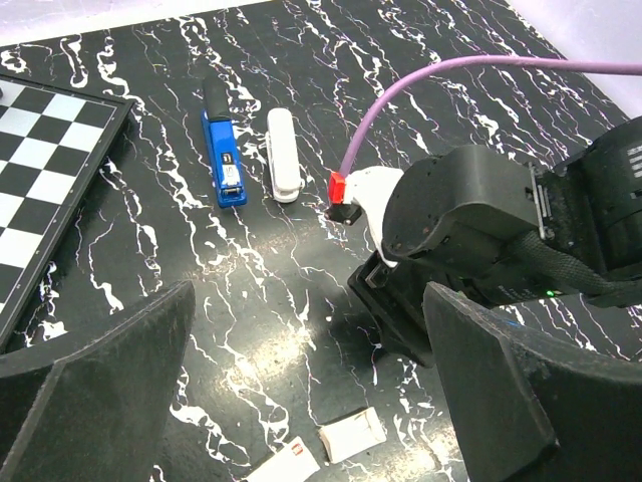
the white bar seen at <284, 154> depth (from camera)	0.441 meters
far object the blue stapler seen at <223, 151> vs the spot at pixel <544, 137>	the spot at pixel <544, 137>
the spot at pixel <83, 249> z-depth	0.401 meters
distance from camera to the spot at pixel <313, 388>	0.374 meters
the spot at pixel <170, 117> depth from viewpoint	0.496 meters
